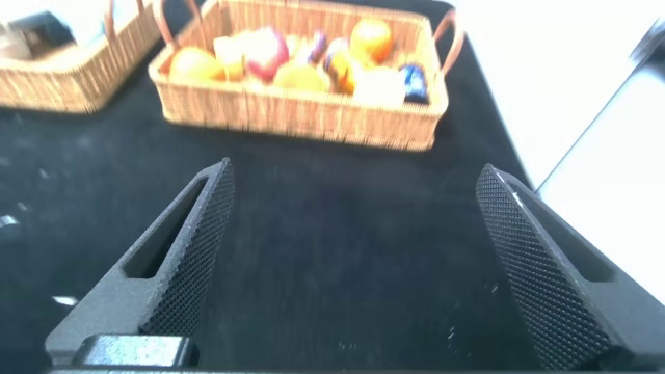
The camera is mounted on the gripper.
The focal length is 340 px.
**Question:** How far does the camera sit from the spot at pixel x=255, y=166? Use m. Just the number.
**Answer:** 0.435

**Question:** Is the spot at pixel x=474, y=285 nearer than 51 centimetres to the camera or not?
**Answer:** Yes

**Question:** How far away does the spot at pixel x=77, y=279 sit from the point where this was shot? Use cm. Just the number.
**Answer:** 31.7

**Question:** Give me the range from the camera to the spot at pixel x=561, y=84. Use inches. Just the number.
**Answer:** 16.9

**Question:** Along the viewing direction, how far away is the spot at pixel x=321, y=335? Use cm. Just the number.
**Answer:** 29.3

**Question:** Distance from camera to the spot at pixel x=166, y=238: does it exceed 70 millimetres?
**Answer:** Yes

